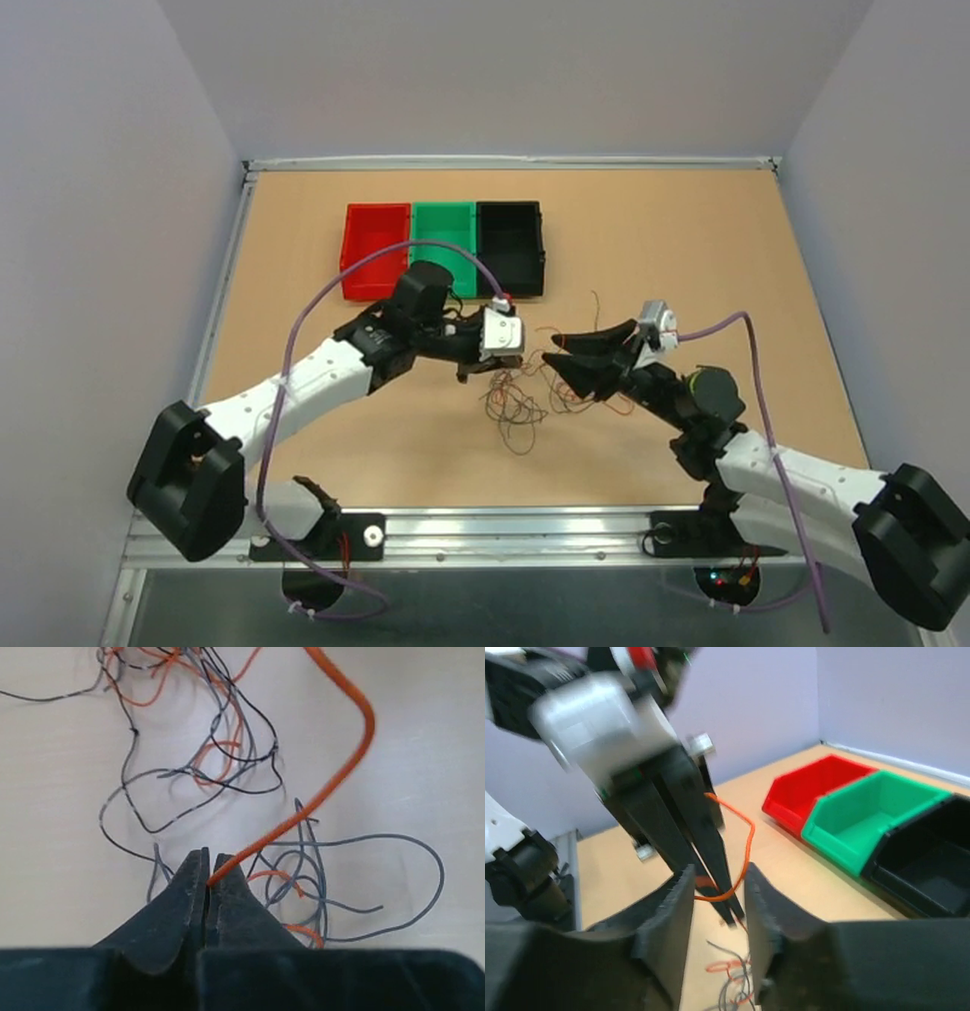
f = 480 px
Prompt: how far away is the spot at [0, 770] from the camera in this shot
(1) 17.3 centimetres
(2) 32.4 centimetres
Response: 2

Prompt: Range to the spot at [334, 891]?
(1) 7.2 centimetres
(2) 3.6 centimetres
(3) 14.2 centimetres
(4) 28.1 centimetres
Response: 4

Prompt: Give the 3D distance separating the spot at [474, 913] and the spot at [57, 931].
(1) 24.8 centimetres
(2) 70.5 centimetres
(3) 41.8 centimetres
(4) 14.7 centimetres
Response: 1

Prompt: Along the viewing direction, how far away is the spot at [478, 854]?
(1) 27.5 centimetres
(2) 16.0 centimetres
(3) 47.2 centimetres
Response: 1

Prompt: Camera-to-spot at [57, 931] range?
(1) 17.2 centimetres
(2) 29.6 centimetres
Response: 2

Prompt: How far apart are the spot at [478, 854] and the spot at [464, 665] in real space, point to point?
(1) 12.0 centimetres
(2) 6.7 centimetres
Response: 1

